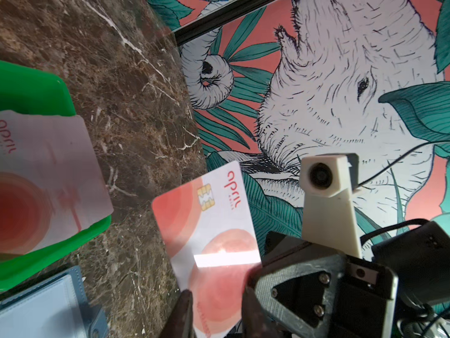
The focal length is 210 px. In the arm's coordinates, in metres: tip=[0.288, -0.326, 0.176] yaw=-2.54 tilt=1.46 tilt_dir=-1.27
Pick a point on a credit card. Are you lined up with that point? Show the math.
Credit card: pixel (206, 232)
Where the gripper would land if it went straight down: (204, 300)
Gap right in the picture ≈ -0.018 m
Gap up in the picture ≈ 0.021 m
Picture right, in the arm's axes = (cos(yaw), sin(yaw)) = (cos(-2.54), sin(-2.54)) = (-0.824, -0.566)
Picture up, in the arm's axes = (-sin(yaw), cos(yaw)) = (0.566, -0.824)
Move = gap right × picture right + gap up × picture up = -0.018 × (-0.824, -0.566) + 0.021 × (0.566, -0.824) = (0.027, -0.007) m
New position = tip + move = (0.288, -0.326) + (0.027, -0.007) = (0.315, -0.333) m
Distance to move = √(0.027² + (-0.007)²) = 0.028 m
Lined up (within 0.02 m)? 0.028 ≥ 0.02, so no
